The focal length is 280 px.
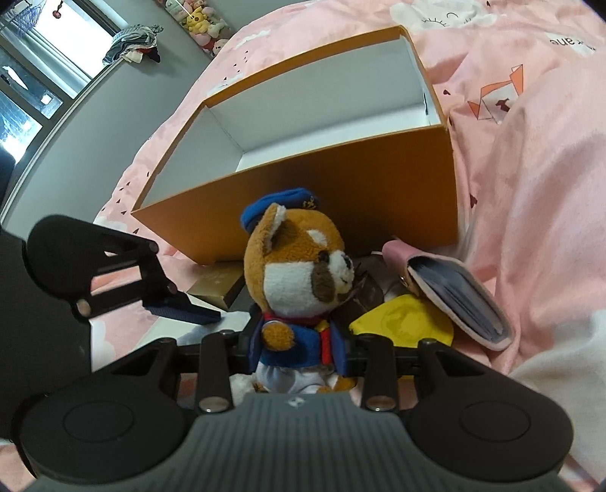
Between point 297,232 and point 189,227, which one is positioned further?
point 189,227

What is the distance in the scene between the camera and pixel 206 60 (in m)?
1.676

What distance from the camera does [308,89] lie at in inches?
12.76

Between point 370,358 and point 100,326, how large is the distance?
30.0 cm

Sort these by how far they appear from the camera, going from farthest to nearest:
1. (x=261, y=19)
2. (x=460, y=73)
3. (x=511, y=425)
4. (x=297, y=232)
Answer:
(x=261, y=19) → (x=460, y=73) → (x=297, y=232) → (x=511, y=425)

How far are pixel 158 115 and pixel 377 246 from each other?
5.719 ft

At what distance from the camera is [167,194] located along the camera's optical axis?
0.298m

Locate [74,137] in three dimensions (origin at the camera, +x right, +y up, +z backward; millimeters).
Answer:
(-1138, 600, -1024)

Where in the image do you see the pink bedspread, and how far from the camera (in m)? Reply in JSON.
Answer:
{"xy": [530, 151], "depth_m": 0.121}

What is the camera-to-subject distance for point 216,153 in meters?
0.377

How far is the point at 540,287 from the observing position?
117 mm

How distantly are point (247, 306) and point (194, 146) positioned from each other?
230 millimetres

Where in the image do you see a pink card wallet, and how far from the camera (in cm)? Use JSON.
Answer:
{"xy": [455, 291], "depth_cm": 13.0}

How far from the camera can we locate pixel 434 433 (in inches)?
1.76

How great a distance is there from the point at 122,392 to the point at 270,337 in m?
0.070

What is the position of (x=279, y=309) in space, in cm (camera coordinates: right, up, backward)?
(-0.8, -2.3, -12.1)

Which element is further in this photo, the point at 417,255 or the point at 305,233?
the point at 417,255

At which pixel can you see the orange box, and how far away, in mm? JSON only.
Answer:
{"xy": [341, 197], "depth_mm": 193}

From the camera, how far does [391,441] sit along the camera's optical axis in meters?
0.044

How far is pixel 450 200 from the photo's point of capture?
174 mm
